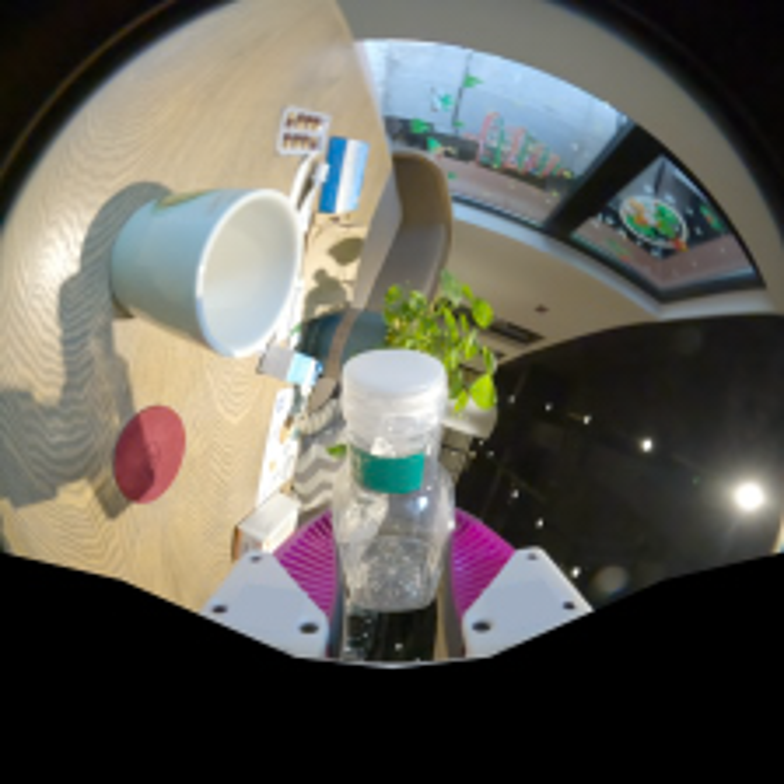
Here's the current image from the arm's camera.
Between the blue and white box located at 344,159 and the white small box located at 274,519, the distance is 20.9 inches.
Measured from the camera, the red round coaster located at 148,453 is 7.3 inches away.
